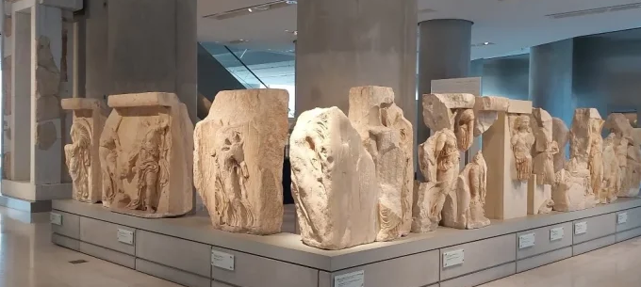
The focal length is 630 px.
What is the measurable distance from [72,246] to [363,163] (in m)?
3.66

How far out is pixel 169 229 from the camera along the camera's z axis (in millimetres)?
5402

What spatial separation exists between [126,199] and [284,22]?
364 inches

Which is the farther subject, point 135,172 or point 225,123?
point 135,172

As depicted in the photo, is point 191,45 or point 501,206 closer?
point 501,206

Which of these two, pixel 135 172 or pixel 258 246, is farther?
pixel 135 172

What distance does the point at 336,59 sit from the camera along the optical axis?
5420 millimetres

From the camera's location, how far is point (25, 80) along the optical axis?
1016 cm

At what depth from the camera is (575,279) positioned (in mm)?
5480

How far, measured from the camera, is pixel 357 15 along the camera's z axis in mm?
5366

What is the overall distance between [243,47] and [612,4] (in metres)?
10.6

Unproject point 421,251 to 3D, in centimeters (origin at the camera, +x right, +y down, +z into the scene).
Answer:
(77, 82, 473)

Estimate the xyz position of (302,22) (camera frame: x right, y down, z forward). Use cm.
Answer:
(-16, -109, 564)

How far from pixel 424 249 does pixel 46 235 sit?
4.90 metres

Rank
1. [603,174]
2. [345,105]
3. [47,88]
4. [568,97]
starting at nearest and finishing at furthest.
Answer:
[345,105], [603,174], [47,88], [568,97]

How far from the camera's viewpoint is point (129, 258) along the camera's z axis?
19.1 ft

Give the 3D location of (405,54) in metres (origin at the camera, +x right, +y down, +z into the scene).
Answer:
(0.77, -0.80, 5.61)

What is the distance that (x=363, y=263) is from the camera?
14.0 ft

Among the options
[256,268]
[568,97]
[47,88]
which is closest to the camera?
[256,268]

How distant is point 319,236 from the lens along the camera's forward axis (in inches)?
173

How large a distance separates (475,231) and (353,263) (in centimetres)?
153

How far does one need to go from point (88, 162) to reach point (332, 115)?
3.76m

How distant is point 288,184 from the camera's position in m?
10.1
